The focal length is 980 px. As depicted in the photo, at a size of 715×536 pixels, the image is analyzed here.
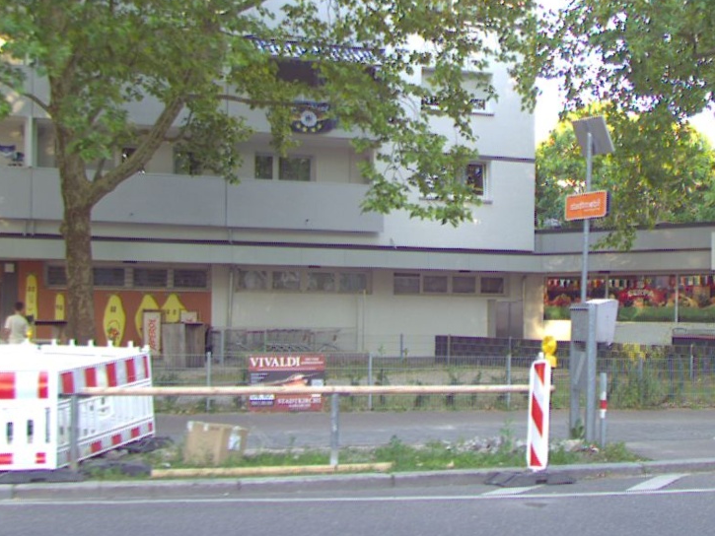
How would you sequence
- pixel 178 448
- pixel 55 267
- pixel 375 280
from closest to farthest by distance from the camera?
1. pixel 178 448
2. pixel 55 267
3. pixel 375 280

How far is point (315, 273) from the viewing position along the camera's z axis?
30.6m

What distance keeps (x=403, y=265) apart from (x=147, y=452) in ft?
67.0

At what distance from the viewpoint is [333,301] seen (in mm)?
30204

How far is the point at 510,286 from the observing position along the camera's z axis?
3207 centimetres

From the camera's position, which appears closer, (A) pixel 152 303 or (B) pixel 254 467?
(B) pixel 254 467

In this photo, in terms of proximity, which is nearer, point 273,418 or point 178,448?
point 178,448

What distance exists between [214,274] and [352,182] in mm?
5017

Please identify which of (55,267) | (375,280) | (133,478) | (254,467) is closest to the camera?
(133,478)

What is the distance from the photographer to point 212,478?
29.4ft

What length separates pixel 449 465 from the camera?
9841 mm

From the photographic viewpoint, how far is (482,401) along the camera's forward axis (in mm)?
16269

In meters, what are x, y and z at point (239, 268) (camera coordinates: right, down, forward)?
(-3.58, 0.04, 29.69)

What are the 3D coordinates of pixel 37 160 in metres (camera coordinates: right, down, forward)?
(-9.31, -3.02, 28.85)

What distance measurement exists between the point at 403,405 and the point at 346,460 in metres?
5.73

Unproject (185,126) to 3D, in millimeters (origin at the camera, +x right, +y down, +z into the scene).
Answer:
(-5042, -3984, 29135)

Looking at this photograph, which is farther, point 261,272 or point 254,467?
point 261,272

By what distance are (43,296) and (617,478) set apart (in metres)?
21.5

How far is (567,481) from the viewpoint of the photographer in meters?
9.43

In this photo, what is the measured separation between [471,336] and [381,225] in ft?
16.3

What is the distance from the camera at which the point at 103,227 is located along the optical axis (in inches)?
1118

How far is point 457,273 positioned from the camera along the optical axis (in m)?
31.8

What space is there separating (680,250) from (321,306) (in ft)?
34.9
